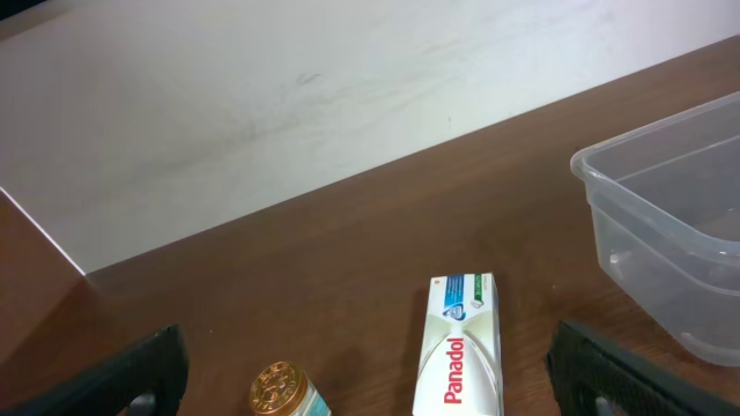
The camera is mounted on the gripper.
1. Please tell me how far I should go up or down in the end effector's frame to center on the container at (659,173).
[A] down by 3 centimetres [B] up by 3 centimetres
[A] down by 3 centimetres
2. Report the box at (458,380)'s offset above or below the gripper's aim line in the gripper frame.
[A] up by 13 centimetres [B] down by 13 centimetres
[B] down by 13 centimetres
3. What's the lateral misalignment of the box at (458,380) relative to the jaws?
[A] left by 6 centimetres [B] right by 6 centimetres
[B] right by 6 centimetres
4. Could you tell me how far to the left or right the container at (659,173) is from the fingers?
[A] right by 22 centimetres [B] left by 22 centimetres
[A] right by 22 centimetres
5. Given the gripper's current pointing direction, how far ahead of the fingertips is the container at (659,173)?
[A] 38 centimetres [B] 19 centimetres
[B] 19 centimetres
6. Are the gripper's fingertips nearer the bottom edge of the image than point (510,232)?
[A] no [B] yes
[B] yes
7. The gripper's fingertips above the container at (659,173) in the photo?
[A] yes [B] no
[B] no
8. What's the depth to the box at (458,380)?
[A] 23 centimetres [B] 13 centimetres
[A] 23 centimetres
